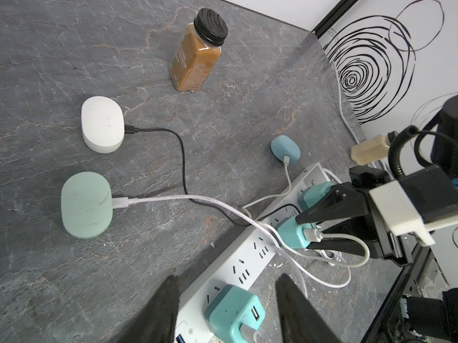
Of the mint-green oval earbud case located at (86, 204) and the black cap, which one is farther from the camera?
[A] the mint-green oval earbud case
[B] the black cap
B
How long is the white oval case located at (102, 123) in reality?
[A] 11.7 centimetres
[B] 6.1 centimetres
B
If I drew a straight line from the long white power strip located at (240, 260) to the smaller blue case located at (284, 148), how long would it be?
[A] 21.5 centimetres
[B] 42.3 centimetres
A
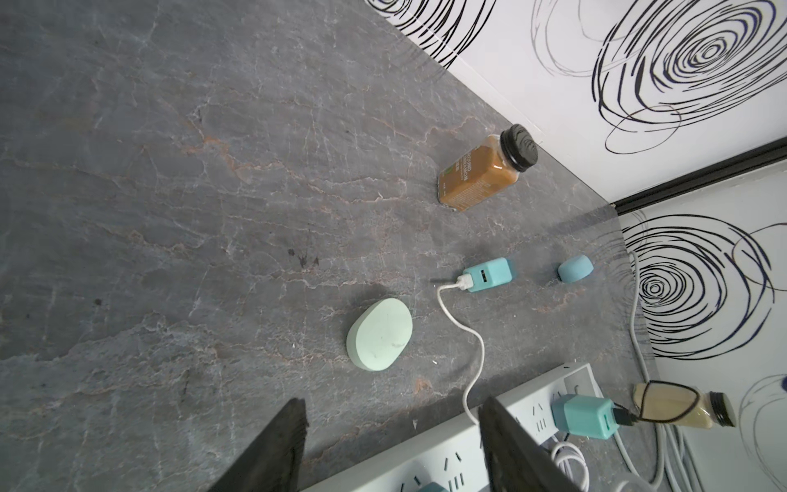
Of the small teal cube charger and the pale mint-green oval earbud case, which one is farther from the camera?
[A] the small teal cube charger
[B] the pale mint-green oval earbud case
A
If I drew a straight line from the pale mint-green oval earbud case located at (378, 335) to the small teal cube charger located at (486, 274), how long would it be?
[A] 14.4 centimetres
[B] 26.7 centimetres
A
